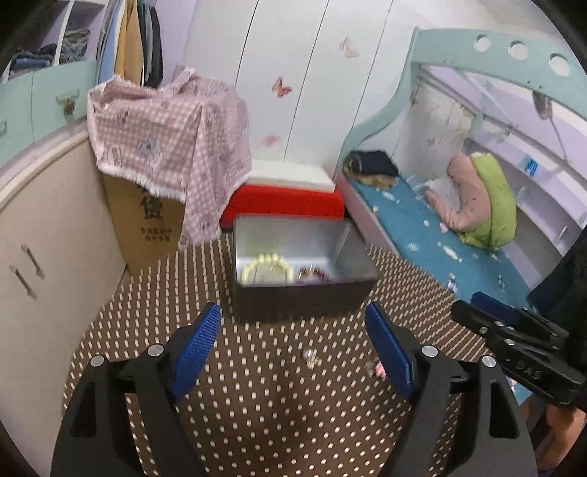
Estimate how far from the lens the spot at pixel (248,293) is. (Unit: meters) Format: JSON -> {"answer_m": 0.190}
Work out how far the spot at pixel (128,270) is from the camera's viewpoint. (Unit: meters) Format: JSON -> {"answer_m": 0.965}
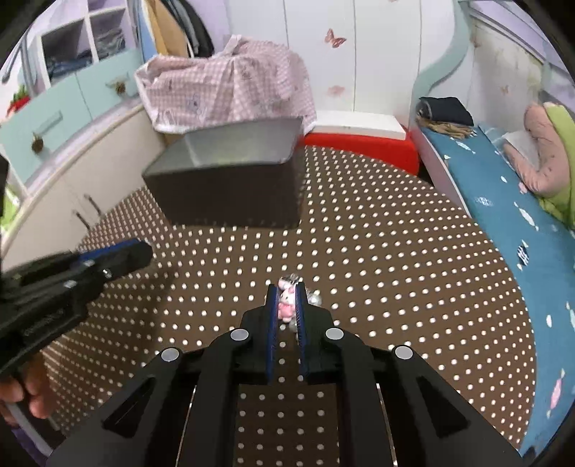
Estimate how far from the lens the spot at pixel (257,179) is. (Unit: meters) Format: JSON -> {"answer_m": 0.159}
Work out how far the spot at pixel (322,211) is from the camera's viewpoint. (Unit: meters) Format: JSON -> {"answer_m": 0.209}
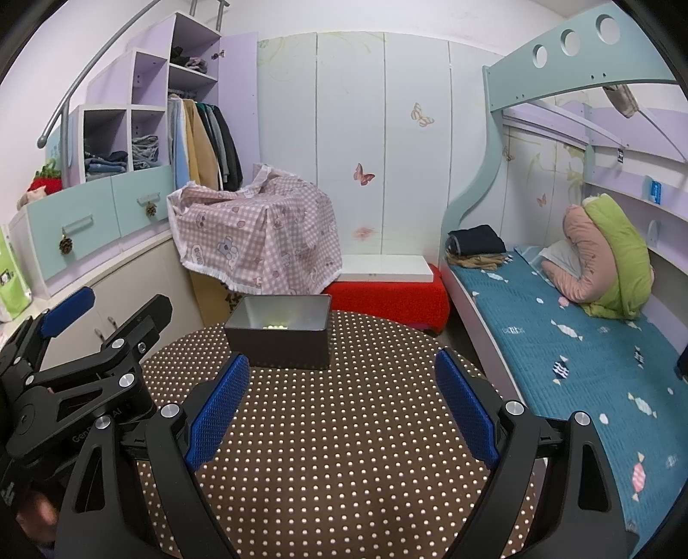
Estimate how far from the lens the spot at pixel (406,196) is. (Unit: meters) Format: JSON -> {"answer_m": 1.513}
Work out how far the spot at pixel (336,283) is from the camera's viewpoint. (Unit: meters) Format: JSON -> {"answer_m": 1.428}
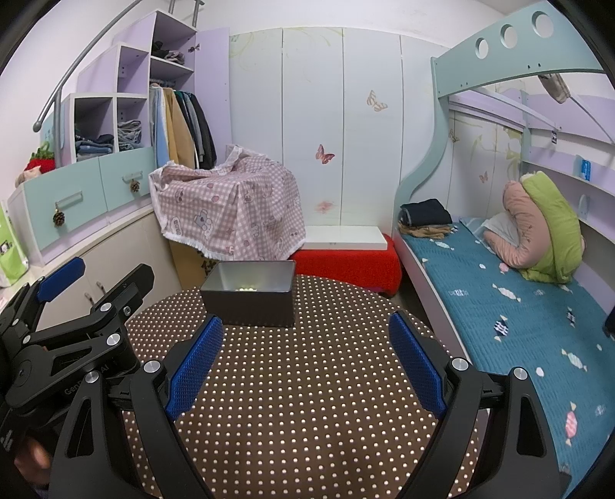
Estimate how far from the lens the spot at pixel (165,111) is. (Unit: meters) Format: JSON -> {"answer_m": 0.919}
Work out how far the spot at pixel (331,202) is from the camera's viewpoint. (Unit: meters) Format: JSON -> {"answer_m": 1.628}
